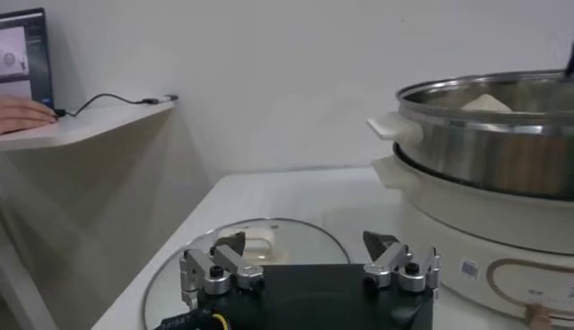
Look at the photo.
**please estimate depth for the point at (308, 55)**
The distance from the camera to the point at (308, 55) comes out to 0.667 metres.

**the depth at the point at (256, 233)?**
From the viewpoint of this photo, the point at (256, 233) is 0.396 metres away.

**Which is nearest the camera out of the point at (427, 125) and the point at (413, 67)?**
Between the point at (427, 125) and the point at (413, 67), the one more in the foreground is the point at (427, 125).

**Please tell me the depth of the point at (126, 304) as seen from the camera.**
The point at (126, 304) lies at roughly 0.391 metres from the camera.

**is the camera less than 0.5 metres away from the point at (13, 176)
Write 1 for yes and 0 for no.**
0

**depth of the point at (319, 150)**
The camera depth at the point at (319, 150) is 0.747 metres.

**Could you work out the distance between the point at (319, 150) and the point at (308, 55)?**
The actual distance between the point at (319, 150) and the point at (308, 55) is close to 0.228 metres.

